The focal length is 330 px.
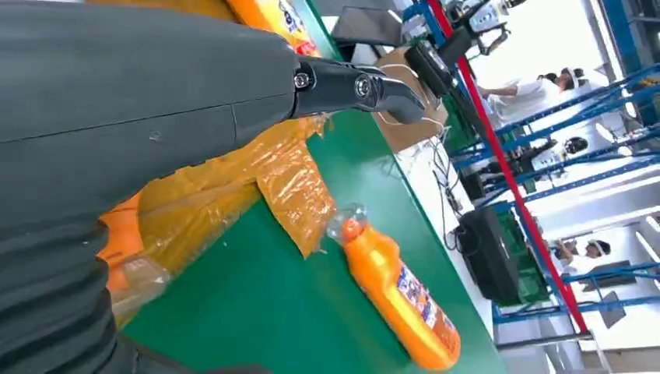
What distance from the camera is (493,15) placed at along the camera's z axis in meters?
3.00

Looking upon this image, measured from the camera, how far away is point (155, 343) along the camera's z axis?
25.8 centimetres

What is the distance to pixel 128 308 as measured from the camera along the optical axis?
0.814 feet

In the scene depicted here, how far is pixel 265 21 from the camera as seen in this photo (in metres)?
0.46
